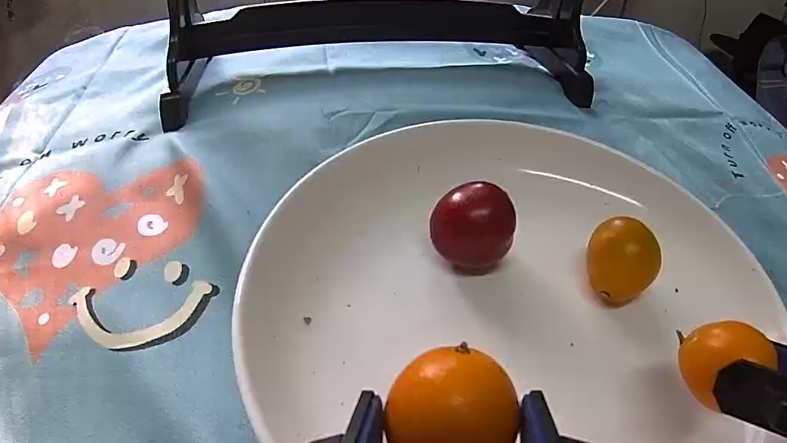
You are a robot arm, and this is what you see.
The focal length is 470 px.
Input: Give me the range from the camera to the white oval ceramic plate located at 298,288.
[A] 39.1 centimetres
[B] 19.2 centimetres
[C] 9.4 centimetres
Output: [B] 19.2 centimetres
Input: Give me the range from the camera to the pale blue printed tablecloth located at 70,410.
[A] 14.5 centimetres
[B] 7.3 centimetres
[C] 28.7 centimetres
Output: [A] 14.5 centimetres
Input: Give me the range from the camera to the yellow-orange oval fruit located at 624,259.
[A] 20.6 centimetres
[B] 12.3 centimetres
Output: [A] 20.6 centimetres
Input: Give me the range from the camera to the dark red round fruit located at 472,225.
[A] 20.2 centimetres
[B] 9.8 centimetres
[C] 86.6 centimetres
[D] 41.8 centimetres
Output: [A] 20.2 centimetres
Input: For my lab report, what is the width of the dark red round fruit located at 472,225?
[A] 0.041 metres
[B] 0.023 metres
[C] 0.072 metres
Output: [A] 0.041 metres
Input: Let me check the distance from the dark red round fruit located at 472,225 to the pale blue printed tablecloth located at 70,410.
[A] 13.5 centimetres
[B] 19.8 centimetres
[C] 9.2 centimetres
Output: [B] 19.8 centimetres
